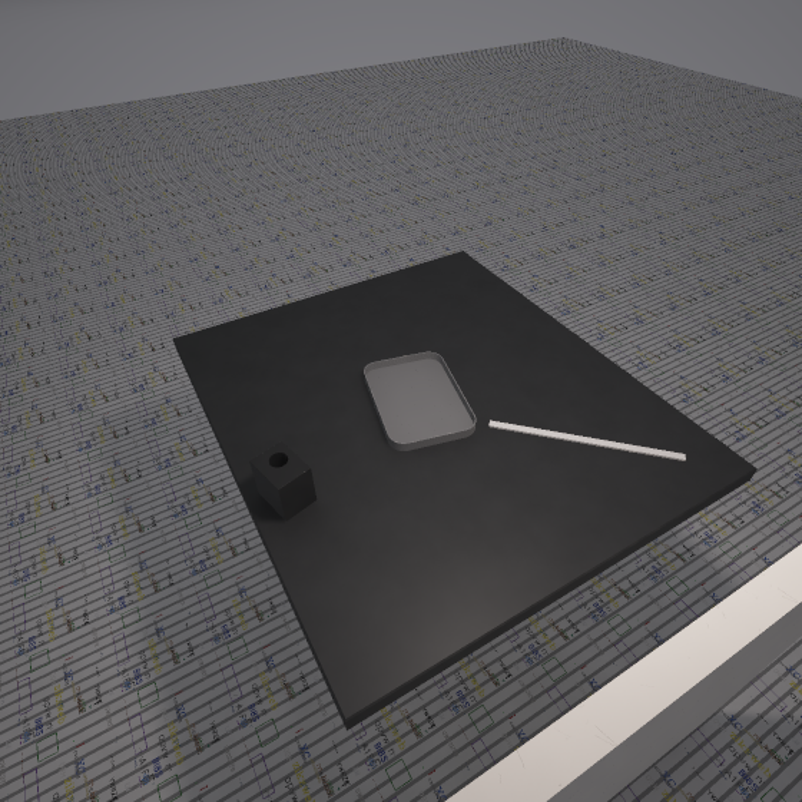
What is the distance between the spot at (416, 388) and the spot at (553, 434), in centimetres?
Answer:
23
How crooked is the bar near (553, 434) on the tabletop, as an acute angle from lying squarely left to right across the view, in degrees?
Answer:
15
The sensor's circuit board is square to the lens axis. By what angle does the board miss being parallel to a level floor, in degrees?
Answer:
47
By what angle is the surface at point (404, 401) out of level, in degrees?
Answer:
0
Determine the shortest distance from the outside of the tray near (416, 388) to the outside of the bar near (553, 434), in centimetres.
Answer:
2
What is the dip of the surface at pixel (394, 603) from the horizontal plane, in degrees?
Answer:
0
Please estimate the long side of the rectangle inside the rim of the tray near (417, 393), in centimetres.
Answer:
19
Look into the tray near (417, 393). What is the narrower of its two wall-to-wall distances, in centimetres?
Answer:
13
